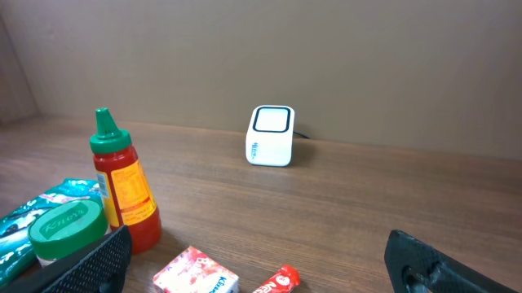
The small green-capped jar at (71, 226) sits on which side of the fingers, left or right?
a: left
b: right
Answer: a: left
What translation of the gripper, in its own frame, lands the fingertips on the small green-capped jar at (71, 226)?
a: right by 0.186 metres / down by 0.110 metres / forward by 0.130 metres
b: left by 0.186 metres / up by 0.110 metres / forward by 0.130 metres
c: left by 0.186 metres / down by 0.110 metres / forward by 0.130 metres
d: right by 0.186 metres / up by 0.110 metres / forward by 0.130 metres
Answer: c: left by 0.186 metres / down by 0.110 metres / forward by 0.130 metres
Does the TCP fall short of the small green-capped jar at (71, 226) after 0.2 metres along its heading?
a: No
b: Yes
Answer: a: No
